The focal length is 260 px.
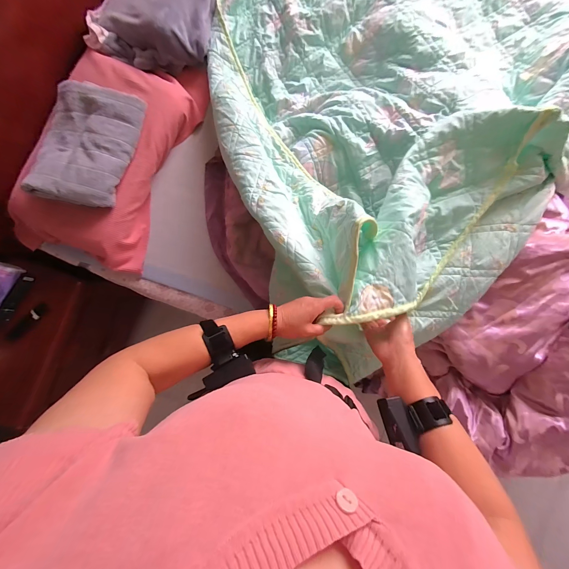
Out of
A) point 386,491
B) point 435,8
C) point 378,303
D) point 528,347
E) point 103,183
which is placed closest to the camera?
point 386,491

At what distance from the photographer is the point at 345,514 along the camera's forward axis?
0.144 m

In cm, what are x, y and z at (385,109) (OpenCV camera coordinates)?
(27.8, -48.4, 72.3)

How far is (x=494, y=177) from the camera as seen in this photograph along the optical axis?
548mm

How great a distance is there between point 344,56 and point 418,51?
227 millimetres

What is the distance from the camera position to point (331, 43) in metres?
0.842

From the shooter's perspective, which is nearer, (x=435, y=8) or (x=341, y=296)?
(x=341, y=296)

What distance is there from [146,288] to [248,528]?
33.38 inches

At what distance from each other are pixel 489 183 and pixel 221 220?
0.691 metres

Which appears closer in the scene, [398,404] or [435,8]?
[398,404]

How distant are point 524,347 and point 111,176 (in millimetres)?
1136

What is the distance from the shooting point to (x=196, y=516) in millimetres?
127

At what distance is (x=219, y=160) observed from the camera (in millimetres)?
755

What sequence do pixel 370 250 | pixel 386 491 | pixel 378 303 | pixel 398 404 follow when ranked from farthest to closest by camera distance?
pixel 370 250 > pixel 378 303 > pixel 398 404 > pixel 386 491

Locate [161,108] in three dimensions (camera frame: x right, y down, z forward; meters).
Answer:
(-0.358, -0.513, 0.764)

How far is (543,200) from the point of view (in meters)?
0.573

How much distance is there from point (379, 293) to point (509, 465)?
622mm

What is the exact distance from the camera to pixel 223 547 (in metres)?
0.120

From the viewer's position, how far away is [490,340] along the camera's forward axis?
24.41 inches

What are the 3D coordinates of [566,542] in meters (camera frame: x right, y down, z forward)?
(1.203, 1.103, 1.117)

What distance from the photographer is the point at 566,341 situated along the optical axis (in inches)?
23.78

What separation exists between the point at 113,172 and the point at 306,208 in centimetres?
55.5
